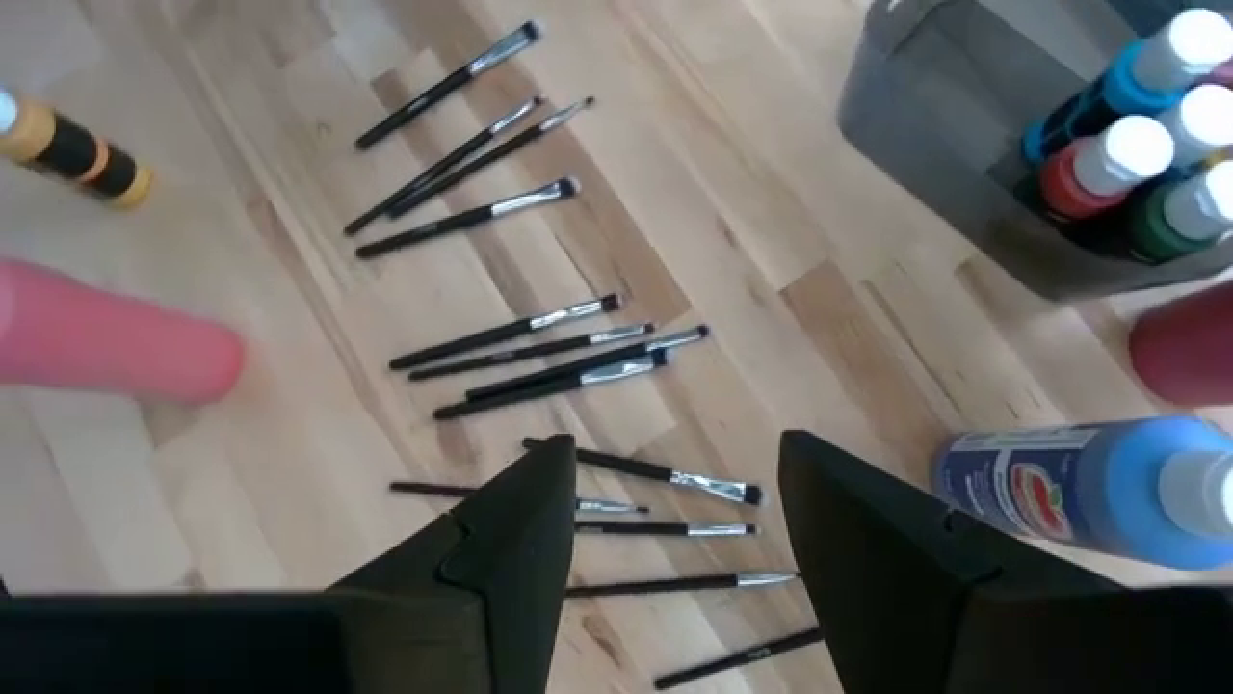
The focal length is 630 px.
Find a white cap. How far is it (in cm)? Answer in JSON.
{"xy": [1124, 157], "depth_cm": 25.4}
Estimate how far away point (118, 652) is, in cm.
3.5
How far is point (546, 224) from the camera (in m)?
0.367
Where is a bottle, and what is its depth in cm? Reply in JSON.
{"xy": [49, 143], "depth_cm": 32.0}
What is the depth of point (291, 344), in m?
0.361
